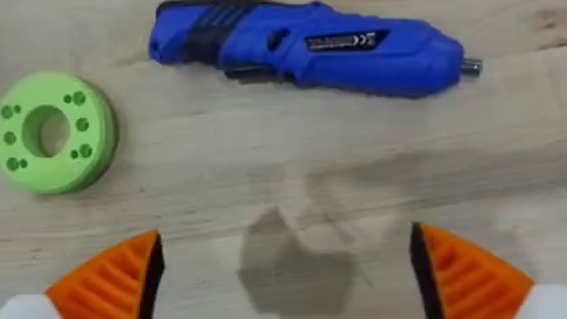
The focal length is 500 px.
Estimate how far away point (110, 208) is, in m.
0.371
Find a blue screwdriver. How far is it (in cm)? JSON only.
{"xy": [308, 45], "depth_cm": 30.7}
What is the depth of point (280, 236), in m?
0.352
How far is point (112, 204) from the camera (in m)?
0.371
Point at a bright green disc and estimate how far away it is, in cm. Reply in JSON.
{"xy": [47, 93], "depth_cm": 35.8}
